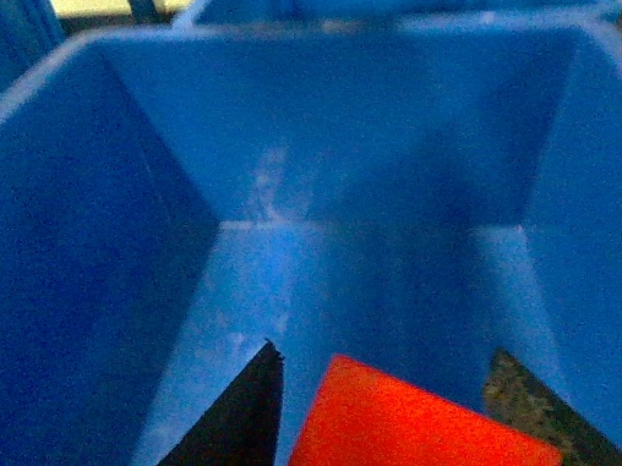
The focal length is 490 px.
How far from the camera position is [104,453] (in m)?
0.299

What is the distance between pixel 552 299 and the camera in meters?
0.331

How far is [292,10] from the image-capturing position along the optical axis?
28.55 inches

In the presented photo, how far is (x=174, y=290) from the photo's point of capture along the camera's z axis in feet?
1.296

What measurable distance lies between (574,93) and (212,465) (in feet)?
1.074

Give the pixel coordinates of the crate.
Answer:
(340, 154)

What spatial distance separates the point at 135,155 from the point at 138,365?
6.16 inches

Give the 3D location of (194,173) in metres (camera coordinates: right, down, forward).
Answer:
(-0.095, -0.049, 0.412)

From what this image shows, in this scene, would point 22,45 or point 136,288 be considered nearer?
point 136,288

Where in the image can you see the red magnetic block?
[413,459]

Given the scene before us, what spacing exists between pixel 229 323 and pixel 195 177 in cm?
12.8

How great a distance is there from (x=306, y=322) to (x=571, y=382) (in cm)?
17.9

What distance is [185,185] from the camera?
0.420m

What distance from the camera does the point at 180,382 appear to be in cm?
33.1

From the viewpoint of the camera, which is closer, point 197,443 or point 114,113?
point 197,443

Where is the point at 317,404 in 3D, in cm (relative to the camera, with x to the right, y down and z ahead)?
(0.1, 2.7, 7.8)

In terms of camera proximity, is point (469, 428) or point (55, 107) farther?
point (55, 107)

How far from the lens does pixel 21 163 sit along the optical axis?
0.279 metres

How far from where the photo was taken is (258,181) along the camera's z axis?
1.339 feet
